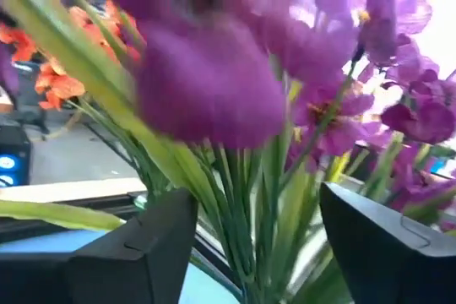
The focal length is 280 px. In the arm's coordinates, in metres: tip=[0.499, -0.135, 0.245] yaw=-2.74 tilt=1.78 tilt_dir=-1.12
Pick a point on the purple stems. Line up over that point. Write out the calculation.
Purple stems: pixel (258, 210)
Going straight down, the gripper lands at: (266, 196)
Gap right in the image ≈ -0.002 m
Gap up in the image ≈ -0.002 m
Image right, in the arm's axes = (cos(yaw), sin(yaw)) = (cos(-2.74), sin(-2.74)) = (-0.920, -0.391)
Image up, in the arm's axes = (-sin(yaw), cos(yaw)) = (0.391, -0.920)
Move = gap right × image right + gap up × image up = -0.002 × (-0.920, -0.391) + (-0.002) × (0.391, -0.920) = (0.001, 0.003) m
New position = tip + move = (0.499, -0.135) + (0.001, 0.003) = (0.500, -0.132) m
Distance to move = √(0.001² + 0.003²) = 0.003 m
Already lined up (within 0.02 m)? 0.003 < 0.02, so yes
